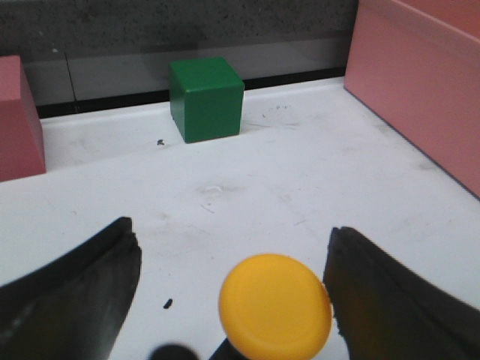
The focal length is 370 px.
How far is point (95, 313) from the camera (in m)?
0.088
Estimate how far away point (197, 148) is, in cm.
29.8
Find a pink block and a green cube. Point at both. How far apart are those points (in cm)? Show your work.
Pink block: at (19, 121), depth: about 22.8 cm
Green cube: at (206, 98), depth: about 28.0 cm
Gap across the image: about 11.3 cm
Depth gap = 28.0 - 22.8 = 5.2 cm
Distance = sqrt(gap across the image^2 + depth gap^2) = sqrt(11.3^2 + 5.2^2) = 12.4 cm
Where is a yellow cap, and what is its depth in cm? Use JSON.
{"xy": [275, 316], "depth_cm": 11.8}
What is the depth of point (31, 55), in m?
0.274
